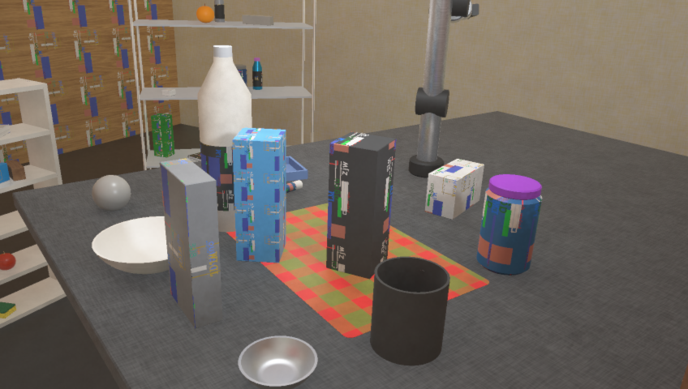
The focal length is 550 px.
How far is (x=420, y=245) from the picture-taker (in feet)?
3.096

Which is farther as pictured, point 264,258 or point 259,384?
point 264,258

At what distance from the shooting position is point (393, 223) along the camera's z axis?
103.0cm

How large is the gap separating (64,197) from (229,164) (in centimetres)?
39.8

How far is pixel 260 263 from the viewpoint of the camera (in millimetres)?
864

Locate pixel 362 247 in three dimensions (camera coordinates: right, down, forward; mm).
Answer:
(27, 79, 818)

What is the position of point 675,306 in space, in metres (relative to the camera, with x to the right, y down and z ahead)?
(0.475, 0.161, 0.792)

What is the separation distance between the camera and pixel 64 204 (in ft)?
3.454

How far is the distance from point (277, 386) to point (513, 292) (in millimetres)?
402

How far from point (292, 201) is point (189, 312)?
0.439 meters

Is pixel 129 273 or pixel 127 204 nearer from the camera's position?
pixel 129 273

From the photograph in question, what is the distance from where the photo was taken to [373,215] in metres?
0.793

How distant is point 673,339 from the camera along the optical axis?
0.715m

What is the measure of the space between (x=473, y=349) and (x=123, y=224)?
572mm

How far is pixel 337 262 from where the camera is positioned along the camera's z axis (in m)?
0.845

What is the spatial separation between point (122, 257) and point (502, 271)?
58.8cm

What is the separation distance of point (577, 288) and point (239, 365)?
519 millimetres

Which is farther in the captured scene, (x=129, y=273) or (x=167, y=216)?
(x=129, y=273)

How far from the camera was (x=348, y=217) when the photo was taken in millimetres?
812

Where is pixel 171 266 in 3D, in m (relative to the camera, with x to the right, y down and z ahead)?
(-0.231, 0.096, 0.741)

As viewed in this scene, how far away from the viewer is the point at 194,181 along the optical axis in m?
0.638

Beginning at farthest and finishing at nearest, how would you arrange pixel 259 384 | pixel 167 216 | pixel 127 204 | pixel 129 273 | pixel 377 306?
1. pixel 127 204
2. pixel 129 273
3. pixel 167 216
4. pixel 377 306
5. pixel 259 384

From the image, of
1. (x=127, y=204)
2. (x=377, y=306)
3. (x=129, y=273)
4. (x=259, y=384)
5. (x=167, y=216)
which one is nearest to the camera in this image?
(x=259, y=384)
